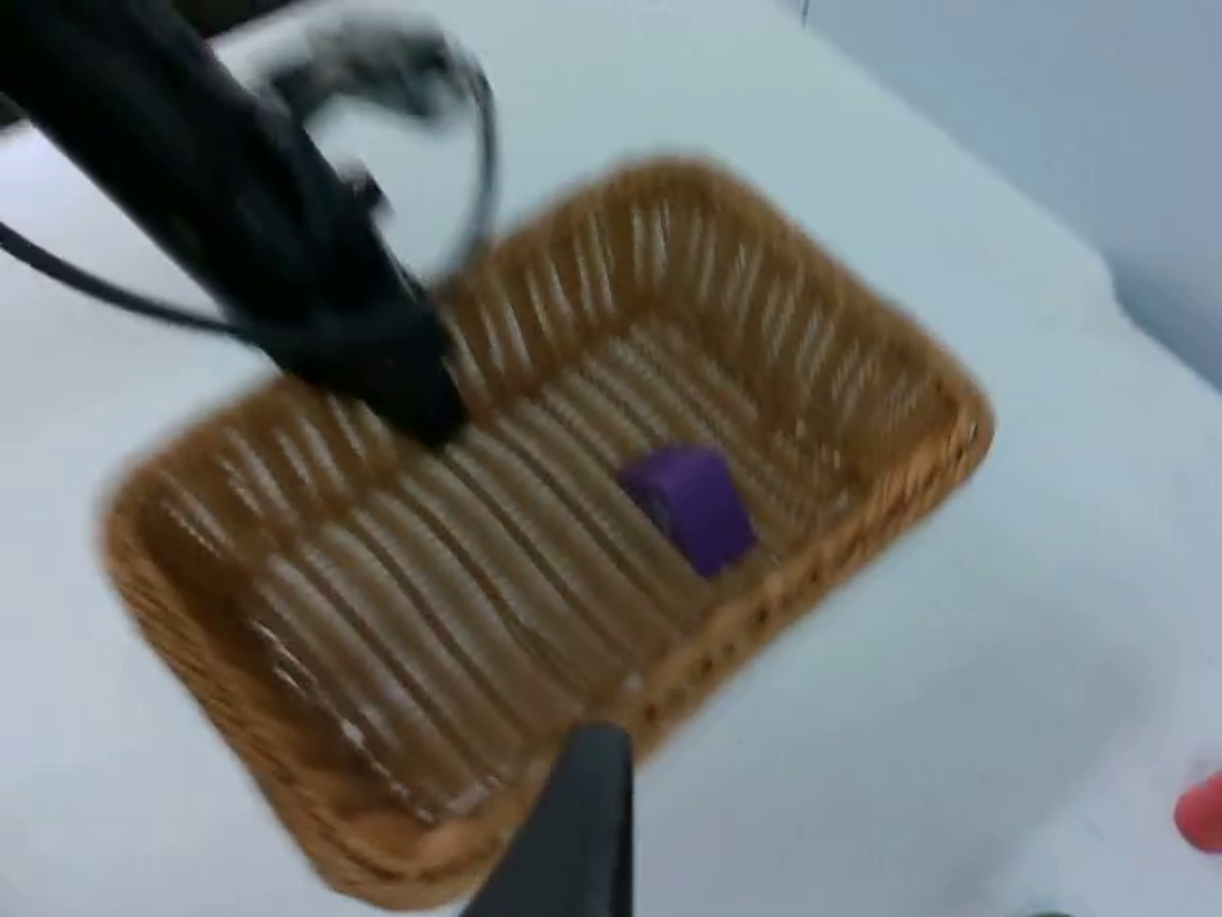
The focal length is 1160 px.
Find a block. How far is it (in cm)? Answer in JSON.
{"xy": [688, 499], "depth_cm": 55.2}
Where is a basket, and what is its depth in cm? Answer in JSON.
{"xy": [917, 383], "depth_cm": 51.9}
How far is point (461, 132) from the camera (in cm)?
76.9
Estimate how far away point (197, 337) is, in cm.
67.1
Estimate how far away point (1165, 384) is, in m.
0.676
